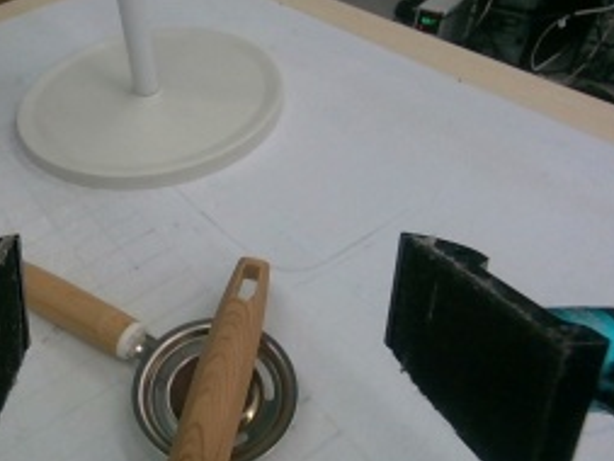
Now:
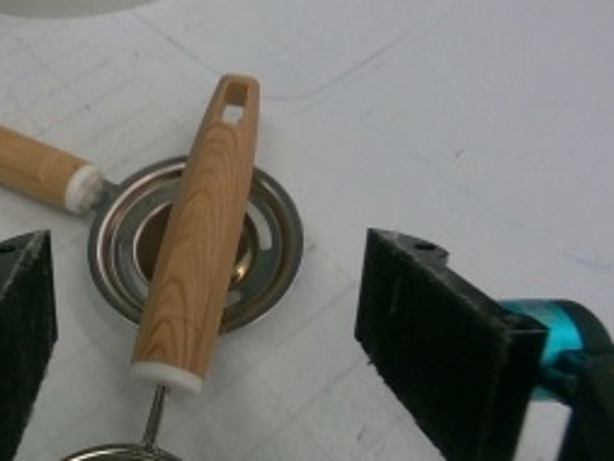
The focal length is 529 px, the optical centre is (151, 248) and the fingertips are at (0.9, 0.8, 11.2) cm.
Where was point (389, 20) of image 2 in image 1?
[379, 207]
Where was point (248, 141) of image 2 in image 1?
[258, 313]
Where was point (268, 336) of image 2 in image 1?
out of view
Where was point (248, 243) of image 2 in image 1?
[255, 393]
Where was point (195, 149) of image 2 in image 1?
[217, 318]
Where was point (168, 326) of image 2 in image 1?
[189, 460]
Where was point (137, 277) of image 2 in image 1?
[169, 416]
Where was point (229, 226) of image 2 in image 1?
[239, 383]
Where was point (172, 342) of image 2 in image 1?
out of view
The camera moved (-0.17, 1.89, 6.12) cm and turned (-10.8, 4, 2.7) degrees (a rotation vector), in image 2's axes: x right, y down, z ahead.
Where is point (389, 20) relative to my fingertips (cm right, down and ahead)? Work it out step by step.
Match in image 1: (379, 207)
Lens distortion: small
Corrected for the turn = (379, 207) rotated by (10.8, -4, -2.7) degrees = (339, 96)
Shift in y = 96 − 20 = 76 px
Pixels from centre = 96 − 248 = -152 px
Depth = (focal length × move down − pixels from centre × move ahead) ÷ shift = (529 × 1.89 − (-152) × 6.12) ÷ 76 = (999.81 − (-930.24)) ÷ 76 = 1930.05 ÷ 76 = 25.4 cm
Right of the camera = (x − centre x) × depth ÷ focal length = (389 − 151) × 25.4 ÷ 529 = 11.4 cm
Down from the camera = (y − centre y) × depth ÷ focal length = (20 − 248) × 25.4 ÷ 529 = -10.9 cm
Offset = (right, down, depth) − fingertips = (11.4, -10.9, 25.4) − (0.9, 0.8, 11.2) = (10.5, -11.7, 14.2) cm
Between the fingers? no
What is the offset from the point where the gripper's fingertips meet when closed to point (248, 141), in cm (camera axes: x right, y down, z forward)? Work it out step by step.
Match in image 1: (258, 313)
Lens distortion: small
Corrected for the turn = (258, 313) rotated by (10.8, -4, -2.7) degrees = (220, 209)
Shift in y = 209 − 141 = 68 px
Pixels from centre = 209 − 248 = -39 px
Depth = (focal length × move down − pixels from centre × move ahead) ÷ shift = (529 × 1.89 − (-39) × 6.12) ÷ 68 = (999.81 − (-238.68)) ÷ 68 = 1238.49 ÷ 68 = 18.2 cm
Right of the camera = (x − centre x) × depth ÷ focal length = (248 − 151) × 18.2 ÷ 529 = 3.3 cm
Down from the camera = (y − centre y) × depth ÷ focal length = (141 − 248) × 18.2 ÷ 529 = -3.7 cm
Offset = (right, down, depth) − fingertips = (3.3, -3.7, 18.2) − (0.9, 0.8, 11.2) = (2.4, -4.5, 7.0) cm
Between the fingers? no
